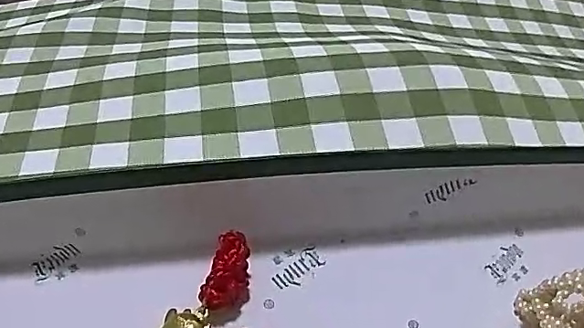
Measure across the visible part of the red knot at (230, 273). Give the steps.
Physical span ≈ 2.8 cm
Endpoints: (212, 323), (245, 236)
Span in pixels = √((245 − 212)² + (323 − 236)²) = 93 px
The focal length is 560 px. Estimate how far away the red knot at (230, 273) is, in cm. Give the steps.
Depth = focal length × physical span / span in pixels = 560 × 2.8 / 93 = 16.9 cm
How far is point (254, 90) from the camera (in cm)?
23.0
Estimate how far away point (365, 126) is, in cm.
21.7
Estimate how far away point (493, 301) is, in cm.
16.9
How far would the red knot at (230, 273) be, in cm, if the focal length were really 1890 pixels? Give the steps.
Depth = focal length × physical span / span in pixels = 1890 × 2.8 / 93 = 56.9 cm
